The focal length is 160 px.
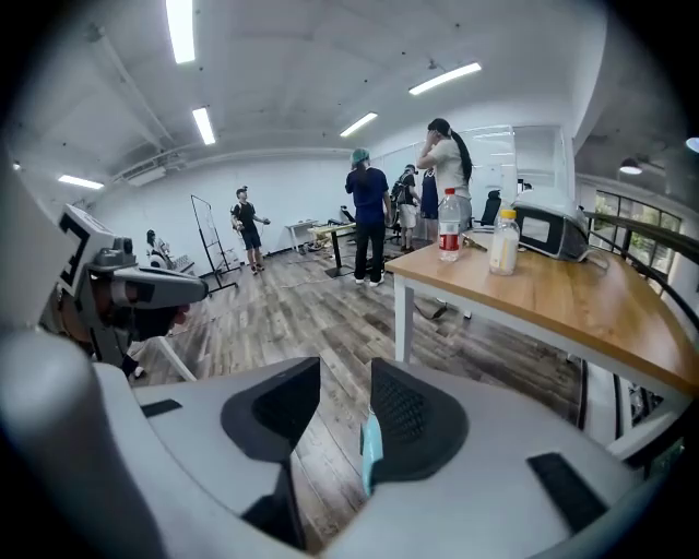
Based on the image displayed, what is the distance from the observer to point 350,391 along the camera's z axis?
87.5 centimetres

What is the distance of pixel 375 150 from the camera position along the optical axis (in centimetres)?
421.4

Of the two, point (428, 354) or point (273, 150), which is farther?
point (273, 150)

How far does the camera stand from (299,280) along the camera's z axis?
258.9cm

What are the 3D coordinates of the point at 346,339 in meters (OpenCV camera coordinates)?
(-0.021, 0.497, 1.293)

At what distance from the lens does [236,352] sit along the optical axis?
1.242m

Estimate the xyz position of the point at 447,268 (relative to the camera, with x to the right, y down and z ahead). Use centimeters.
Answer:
(29.6, -3.0, 45.7)

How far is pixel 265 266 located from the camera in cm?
359.5

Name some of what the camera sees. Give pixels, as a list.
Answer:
- dustpan (370,452)

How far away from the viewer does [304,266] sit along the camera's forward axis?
10.378 feet

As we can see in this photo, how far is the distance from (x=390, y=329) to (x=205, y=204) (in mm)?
4138

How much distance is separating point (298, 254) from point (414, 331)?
354.6 centimetres

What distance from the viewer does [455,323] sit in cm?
122.8

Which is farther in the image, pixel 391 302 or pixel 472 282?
pixel 391 302

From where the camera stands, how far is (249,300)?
2140 mm

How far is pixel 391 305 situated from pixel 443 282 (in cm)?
129.3

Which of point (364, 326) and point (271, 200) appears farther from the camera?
point (271, 200)

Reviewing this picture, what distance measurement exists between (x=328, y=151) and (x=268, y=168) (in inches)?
69.98
